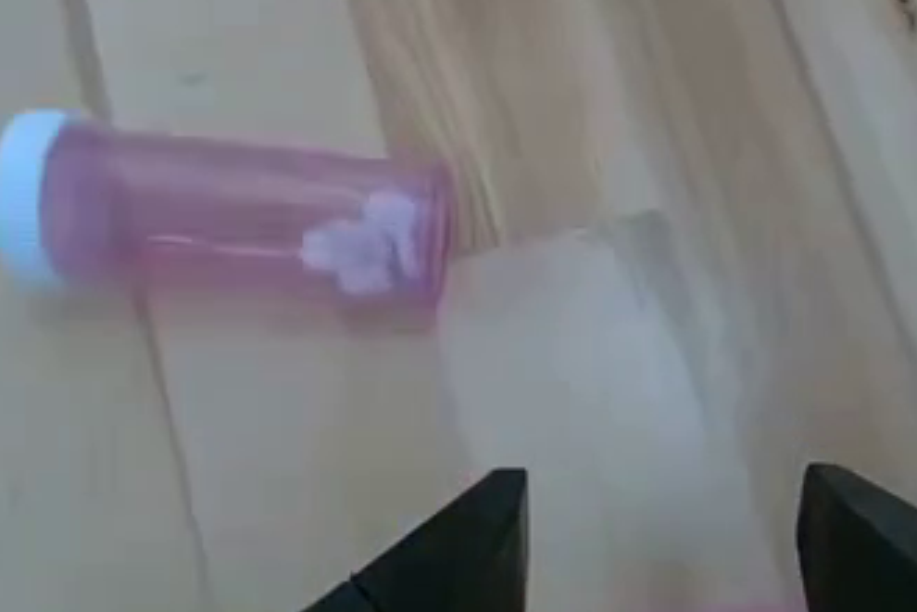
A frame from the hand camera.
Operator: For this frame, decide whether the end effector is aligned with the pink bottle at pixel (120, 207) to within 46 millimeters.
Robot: no
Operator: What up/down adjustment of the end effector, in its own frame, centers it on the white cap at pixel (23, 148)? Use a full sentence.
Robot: From the hand camera's perspective, the white cap at pixel (23, 148) is offset from the gripper centerline by 38 millimeters up.
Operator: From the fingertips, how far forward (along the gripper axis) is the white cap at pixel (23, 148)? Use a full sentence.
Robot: The white cap at pixel (23, 148) lies ahead of the gripper tips, along the gripper axis, by 31 millimeters.
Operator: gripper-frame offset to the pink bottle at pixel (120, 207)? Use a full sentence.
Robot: The gripper should go 81 millimeters left, 28 millimeters up and 39 millimeters forward.
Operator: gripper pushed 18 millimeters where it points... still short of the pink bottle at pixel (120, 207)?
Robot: yes
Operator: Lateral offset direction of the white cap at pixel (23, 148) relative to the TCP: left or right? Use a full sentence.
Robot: The white cap at pixel (23, 148) lies to the gripper's left.
